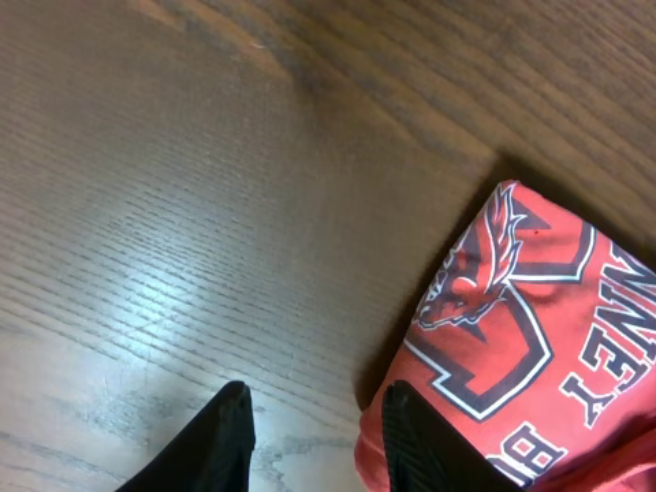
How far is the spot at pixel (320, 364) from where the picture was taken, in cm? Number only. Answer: 27.3
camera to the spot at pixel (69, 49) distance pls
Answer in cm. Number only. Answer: 21.2
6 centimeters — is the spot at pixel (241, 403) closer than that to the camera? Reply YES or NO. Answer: NO
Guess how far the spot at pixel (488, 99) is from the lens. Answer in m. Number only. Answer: 0.250
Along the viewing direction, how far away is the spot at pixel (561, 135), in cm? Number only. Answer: 26.2
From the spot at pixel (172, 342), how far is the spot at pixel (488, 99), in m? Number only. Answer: 0.227
